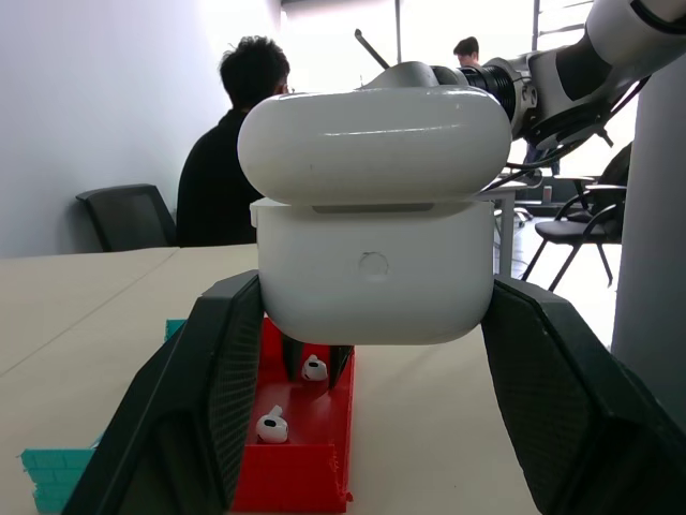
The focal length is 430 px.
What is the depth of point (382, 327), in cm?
8.8
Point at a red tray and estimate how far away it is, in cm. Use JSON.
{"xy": [313, 487], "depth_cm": 18.9}
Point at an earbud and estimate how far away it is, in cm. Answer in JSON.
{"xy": [272, 428], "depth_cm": 25.0}
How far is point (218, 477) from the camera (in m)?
0.066
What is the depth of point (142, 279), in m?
0.638
